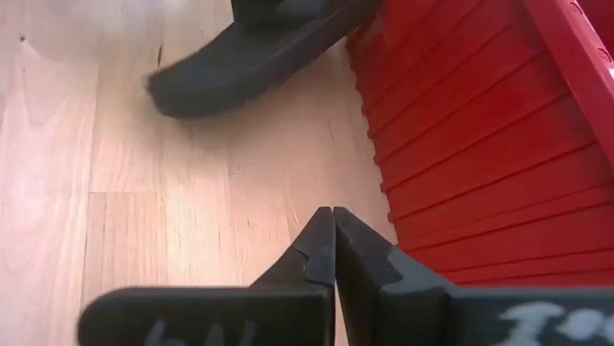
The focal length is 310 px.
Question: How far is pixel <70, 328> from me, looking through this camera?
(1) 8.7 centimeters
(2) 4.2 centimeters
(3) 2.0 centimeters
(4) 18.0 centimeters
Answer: (4) 18.0 centimeters

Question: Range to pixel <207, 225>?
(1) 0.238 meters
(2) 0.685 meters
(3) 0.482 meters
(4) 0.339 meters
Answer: (1) 0.238 meters

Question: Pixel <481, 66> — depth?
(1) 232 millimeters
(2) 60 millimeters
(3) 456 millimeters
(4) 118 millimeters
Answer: (1) 232 millimeters

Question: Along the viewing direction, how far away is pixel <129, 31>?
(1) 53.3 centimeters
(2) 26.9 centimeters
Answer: (2) 26.9 centimeters

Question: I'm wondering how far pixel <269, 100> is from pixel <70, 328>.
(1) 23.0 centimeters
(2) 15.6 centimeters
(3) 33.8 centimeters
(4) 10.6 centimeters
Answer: (1) 23.0 centimeters

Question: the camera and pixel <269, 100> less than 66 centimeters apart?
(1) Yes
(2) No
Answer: (1) Yes

